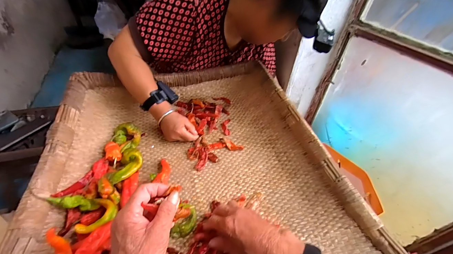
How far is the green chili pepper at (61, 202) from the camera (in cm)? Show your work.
Edge pixels: (36, 197), (100, 205)
Actual size ≈ 11.9 cm
Apparent size = √((100 - 36)² + (205 - 197)²) = 64 px
Focal length ≈ 200 px
Distance from the camera = focal length · actual size / apparent size = 200 · 11.9 / 64 = 37.2 cm
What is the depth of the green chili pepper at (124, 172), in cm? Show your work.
Edge pixels: (140, 151), (111, 184)
Actual size ≈ 9.6 cm
Apparent size = √((140 - 111)² + (184 - 151)²) = 44 px
Distance from the camera = focal length · actual size / apparent size = 200 · 9.6 / 44 = 43.6 cm
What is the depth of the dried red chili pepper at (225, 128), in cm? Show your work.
Edge pixels: (227, 119), (227, 135)
Actual size ≈ 5.3 cm
Apparent size = 135 - 119 = 16 px
Distance from the camera = focal length · actual size / apparent size = 200 · 5.3 / 16 = 66.2 cm
